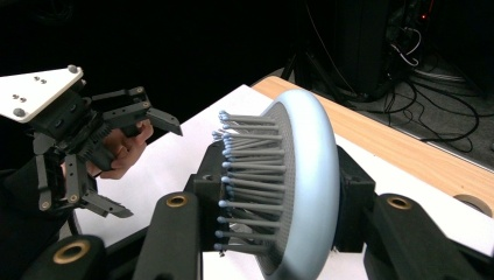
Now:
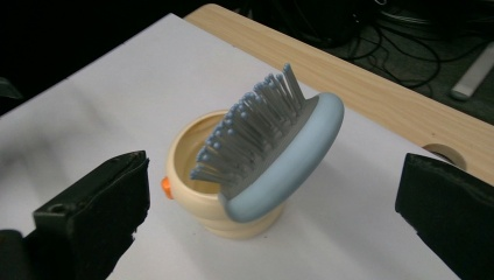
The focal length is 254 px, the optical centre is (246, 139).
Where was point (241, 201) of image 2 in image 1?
moved
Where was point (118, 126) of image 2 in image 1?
hidden
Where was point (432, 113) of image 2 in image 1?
[460, 170]
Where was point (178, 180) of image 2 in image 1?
hidden
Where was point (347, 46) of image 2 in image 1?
[383, 100]
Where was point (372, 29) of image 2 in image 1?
[406, 85]
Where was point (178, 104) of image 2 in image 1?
hidden
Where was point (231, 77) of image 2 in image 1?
hidden
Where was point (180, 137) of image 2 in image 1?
hidden
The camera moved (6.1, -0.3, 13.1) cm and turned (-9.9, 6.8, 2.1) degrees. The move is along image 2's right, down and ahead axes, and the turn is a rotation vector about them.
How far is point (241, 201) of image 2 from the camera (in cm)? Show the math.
Match in image 1: it moved, so can't triangulate
Estimated depth ≈ 9.2 cm
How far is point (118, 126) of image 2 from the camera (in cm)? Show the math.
Match in image 1: hidden, so can't triangulate
Estimated depth ≈ 38.3 cm
